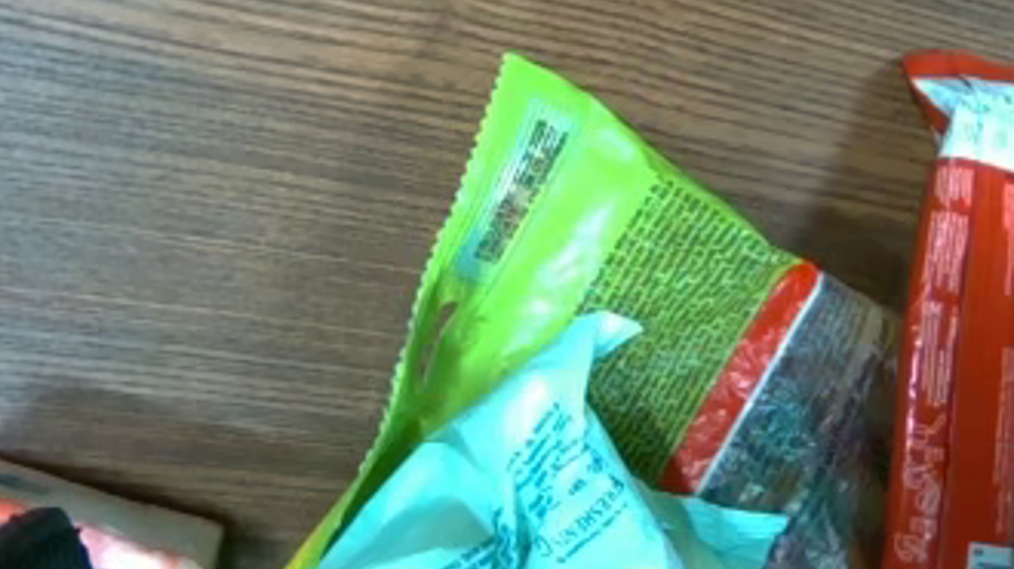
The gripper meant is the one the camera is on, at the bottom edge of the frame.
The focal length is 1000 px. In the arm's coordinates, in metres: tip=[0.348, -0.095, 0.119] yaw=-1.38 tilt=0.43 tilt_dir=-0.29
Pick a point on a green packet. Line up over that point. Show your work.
Green packet: at (585, 229)
Spot straight below the gripper: (468, 327)
Gap right in the image ≈ 0.024 m
Gap up in the image ≈ 0.021 m
Image right, in the arm's axes = (cos(yaw), sin(yaw)) = (cos(-1.38), sin(-1.38)) = (0.190, -0.982)
Image up, in the arm's axes = (-sin(yaw), cos(yaw)) = (0.982, 0.190)
Move = gap right × image right + gap up × image up = 0.024 × (0.190, -0.982) + 0.021 × (0.982, 0.190) = (0.025, -0.020) m
Goal = tip + move = (0.348, -0.095) + (0.025, -0.020) = (0.373, -0.115) m
Distance to move = √(0.025² + (-0.020)²) = 0.032 m
Lined up before moving (within 0.02 m)? 0.032 ≥ 0.02, so no
